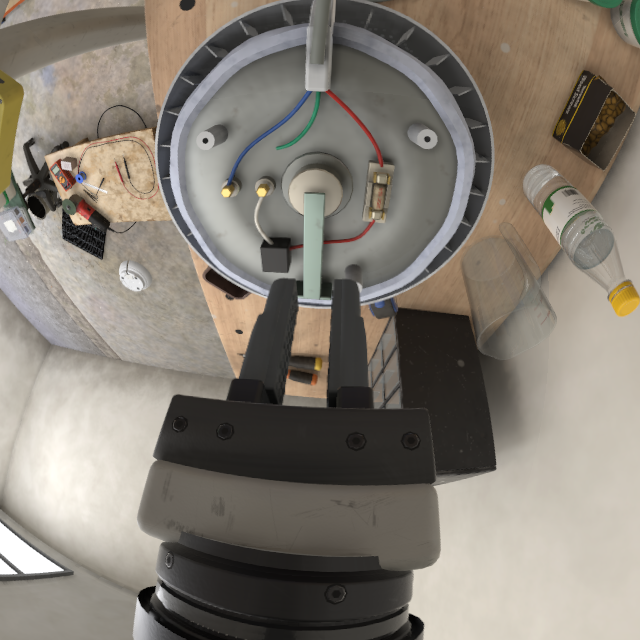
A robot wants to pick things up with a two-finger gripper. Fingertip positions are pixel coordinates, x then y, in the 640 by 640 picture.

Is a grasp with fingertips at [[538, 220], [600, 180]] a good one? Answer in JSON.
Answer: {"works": false, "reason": "misses"}

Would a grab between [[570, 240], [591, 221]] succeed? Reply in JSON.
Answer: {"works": false, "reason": "too_narrow"}

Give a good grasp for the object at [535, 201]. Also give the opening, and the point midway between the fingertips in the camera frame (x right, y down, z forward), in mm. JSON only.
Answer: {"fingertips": [[557, 253], [604, 208]], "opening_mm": 83, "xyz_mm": [290, -98, 222]}

